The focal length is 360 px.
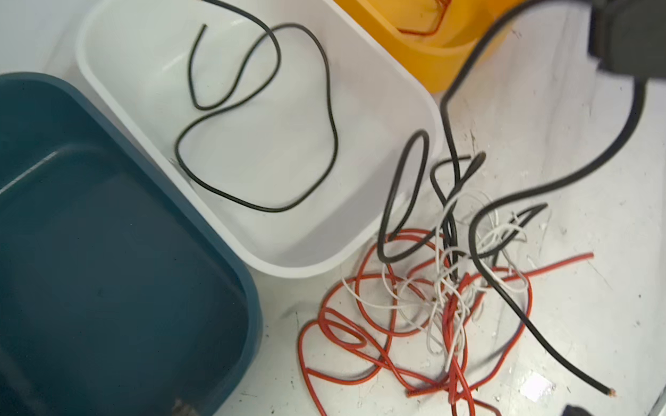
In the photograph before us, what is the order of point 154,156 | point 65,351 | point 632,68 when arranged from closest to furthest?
point 632,68, point 154,156, point 65,351

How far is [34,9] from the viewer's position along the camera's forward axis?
1.205 ft

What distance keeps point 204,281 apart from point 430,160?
0.181 m

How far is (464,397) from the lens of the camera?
0.241 meters

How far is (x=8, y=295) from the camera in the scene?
278 mm

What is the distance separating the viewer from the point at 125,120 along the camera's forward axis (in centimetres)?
24.9

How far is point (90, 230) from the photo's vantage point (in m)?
0.292

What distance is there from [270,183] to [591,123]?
0.298 metres

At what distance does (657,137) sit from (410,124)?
0.249 metres

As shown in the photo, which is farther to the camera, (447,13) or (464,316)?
(447,13)

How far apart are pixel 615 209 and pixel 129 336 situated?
1.292 feet

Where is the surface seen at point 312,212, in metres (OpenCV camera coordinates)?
(-0.014, 0.004, 0.290)

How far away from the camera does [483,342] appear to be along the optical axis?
253 millimetres

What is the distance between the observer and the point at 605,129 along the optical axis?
308 millimetres

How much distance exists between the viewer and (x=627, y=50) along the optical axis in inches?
3.18

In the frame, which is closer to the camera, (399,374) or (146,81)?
(399,374)

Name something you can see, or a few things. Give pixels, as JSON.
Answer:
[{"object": "black cable", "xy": [511, 15]}]

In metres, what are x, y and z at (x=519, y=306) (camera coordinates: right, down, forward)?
(0.147, 0.072, 0.260)
